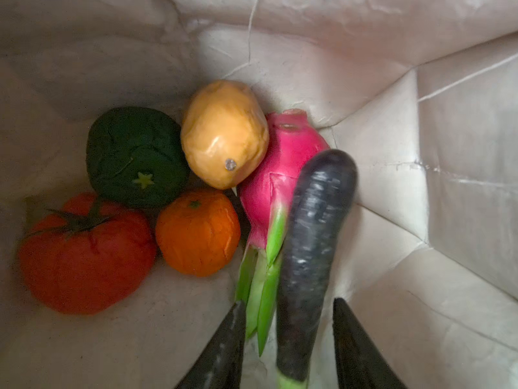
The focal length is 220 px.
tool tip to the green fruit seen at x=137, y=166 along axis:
6.7 cm
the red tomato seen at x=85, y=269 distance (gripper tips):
12.2 cm
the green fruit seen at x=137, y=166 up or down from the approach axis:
up
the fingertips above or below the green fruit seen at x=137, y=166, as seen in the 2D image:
below
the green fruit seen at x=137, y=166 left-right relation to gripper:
left
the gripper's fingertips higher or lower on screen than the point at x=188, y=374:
higher
